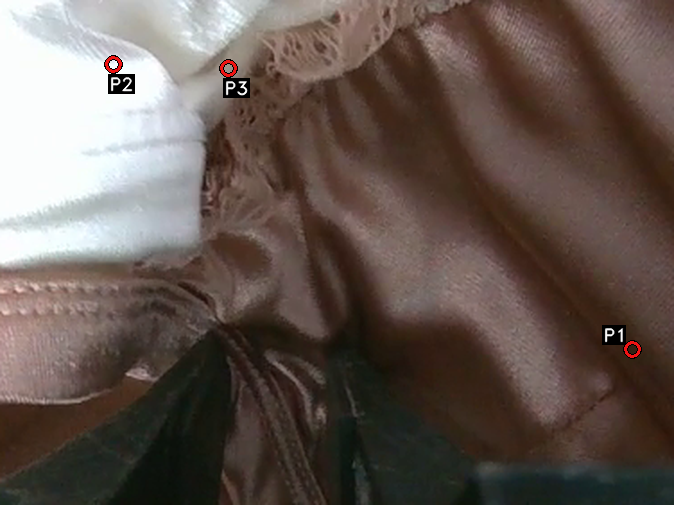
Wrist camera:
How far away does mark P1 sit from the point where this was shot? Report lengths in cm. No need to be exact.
13
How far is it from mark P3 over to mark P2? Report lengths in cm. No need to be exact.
2
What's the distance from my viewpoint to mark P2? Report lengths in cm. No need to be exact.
12
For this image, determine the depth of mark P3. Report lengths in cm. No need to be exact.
13
